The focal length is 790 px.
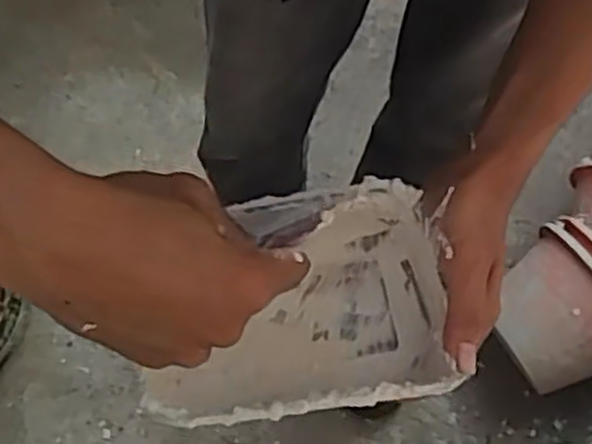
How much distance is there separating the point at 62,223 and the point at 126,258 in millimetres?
27

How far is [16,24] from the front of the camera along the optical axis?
1647 mm

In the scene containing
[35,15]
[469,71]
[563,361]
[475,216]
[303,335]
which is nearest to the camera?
[475,216]

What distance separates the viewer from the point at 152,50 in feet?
5.15

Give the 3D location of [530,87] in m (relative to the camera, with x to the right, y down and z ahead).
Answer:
(0.125, -0.071, 0.422)

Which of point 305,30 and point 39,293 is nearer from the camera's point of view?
point 39,293

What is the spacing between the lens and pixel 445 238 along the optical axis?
40.8 cm

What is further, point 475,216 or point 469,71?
point 469,71

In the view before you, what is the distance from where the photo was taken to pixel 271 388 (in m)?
0.44

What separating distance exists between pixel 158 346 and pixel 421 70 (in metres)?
0.49

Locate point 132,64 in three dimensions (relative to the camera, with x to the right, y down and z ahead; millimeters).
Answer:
(-322, -310, 1563)

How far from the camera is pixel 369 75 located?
1.53 metres

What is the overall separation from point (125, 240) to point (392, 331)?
19.8cm

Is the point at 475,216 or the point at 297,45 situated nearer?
the point at 475,216

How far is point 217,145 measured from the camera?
838mm

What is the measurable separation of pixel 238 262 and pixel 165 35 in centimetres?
133.9

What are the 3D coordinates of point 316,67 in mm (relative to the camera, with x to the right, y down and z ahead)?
(21, -160, 824)

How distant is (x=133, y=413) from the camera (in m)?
1.24

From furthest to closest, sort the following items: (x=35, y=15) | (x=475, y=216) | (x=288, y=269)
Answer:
(x=35, y=15) → (x=475, y=216) → (x=288, y=269)

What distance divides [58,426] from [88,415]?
0.05m

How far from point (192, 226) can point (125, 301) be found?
0.04 metres

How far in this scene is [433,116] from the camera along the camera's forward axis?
0.78 m

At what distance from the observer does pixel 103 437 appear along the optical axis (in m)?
1.21
